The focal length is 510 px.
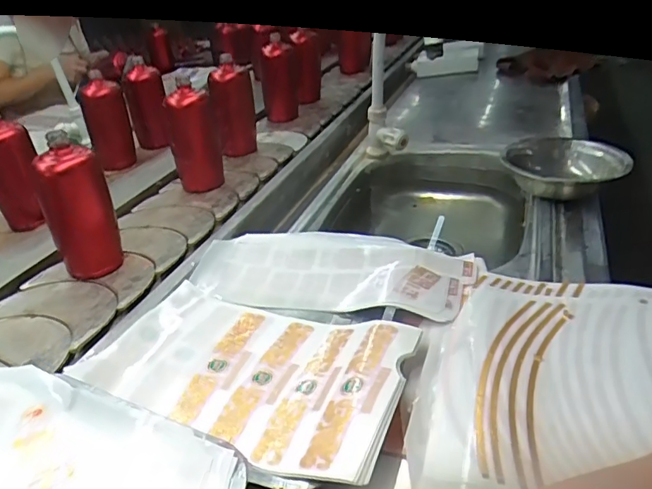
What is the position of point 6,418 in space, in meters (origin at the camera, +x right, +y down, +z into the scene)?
(-0.264, 0.144, 0.398)

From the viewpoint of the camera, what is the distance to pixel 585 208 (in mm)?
733

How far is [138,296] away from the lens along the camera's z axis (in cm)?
60.0

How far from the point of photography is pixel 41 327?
57.4cm

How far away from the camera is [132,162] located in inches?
42.00

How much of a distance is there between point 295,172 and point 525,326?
0.538 m

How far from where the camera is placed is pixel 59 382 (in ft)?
1.413

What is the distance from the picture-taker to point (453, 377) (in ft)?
1.524

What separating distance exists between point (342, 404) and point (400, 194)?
600 millimetres

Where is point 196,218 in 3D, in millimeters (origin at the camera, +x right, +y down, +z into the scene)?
(-207, -41, 794)

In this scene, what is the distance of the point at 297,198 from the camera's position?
3.187ft

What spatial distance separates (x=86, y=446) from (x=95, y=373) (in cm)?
11.4

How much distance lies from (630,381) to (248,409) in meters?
0.328

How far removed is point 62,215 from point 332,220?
1.744ft

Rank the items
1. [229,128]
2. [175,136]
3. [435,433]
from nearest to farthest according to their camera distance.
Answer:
[435,433]
[175,136]
[229,128]

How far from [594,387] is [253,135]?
2.519 feet

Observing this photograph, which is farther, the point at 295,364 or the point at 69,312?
the point at 69,312

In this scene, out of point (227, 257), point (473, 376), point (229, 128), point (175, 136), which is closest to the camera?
point (473, 376)

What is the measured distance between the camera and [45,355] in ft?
1.741

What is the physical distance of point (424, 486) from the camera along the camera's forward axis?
37.6 centimetres

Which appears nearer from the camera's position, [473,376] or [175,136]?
[473,376]

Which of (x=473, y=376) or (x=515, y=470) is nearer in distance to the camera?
(x=515, y=470)

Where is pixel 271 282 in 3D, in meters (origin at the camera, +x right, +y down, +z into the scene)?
(-0.070, 0.049, 0.640)
